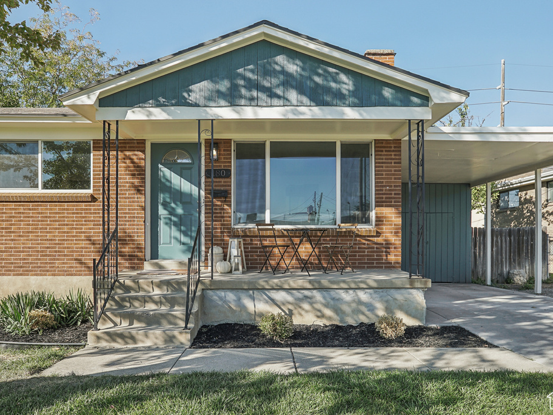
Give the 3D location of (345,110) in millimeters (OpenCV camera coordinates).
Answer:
(1032, -1452, 6224)

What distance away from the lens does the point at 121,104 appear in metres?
6.15

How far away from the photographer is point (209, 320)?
6.34 m

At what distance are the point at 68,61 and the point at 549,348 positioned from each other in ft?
73.5

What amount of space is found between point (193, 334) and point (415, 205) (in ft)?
28.6

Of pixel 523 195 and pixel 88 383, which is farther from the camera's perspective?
pixel 523 195

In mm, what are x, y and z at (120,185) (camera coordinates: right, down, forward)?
(-2784, -386, 7331)

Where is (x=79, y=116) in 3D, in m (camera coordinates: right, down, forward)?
(-3.34, -1.53, 6.91)

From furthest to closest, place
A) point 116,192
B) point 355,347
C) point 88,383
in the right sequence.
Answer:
point 116,192 → point 355,347 → point 88,383

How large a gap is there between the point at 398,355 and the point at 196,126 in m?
4.65

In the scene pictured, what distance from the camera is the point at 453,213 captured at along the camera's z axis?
1240cm

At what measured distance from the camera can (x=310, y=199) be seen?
767cm

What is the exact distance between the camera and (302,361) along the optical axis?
15.6 ft

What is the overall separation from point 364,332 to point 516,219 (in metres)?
13.6

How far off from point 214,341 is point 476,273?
31.4 feet

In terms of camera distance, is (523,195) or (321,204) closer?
(321,204)

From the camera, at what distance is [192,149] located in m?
7.61

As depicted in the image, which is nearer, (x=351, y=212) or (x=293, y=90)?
(x=293, y=90)

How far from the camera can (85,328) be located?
6179mm

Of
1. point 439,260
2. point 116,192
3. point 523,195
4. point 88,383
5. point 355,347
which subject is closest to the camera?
point 88,383

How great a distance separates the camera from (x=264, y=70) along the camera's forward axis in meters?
6.26

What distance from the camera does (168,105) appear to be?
20.3 feet

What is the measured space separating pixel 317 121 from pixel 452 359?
3.80 m
